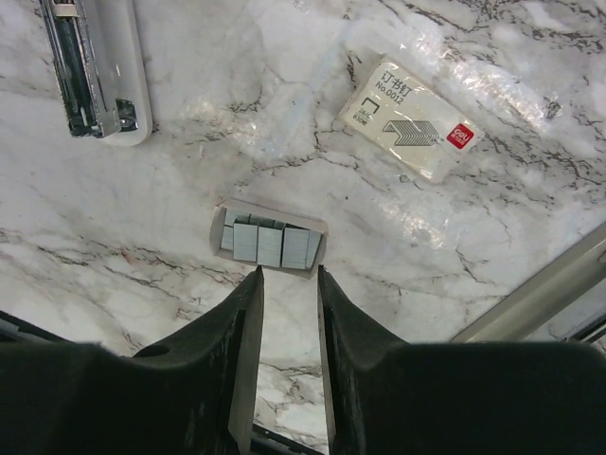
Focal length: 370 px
The maximum extent of the labelled cream staple box @ [394, 109] is roughly 53 mm.
